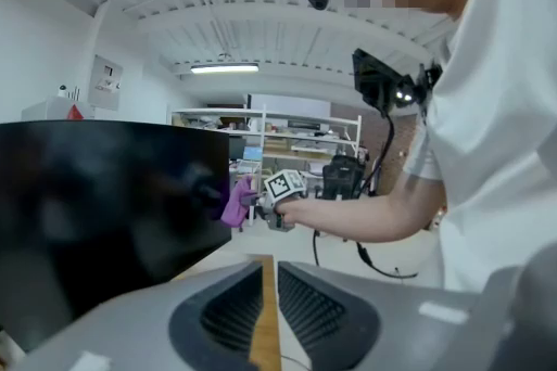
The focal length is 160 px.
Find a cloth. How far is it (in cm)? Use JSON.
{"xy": [235, 214], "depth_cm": 50.4}
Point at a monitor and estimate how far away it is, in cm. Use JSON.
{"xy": [144, 210], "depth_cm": 26.4}
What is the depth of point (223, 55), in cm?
199.0
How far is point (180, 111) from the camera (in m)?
2.871
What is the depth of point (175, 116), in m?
2.951
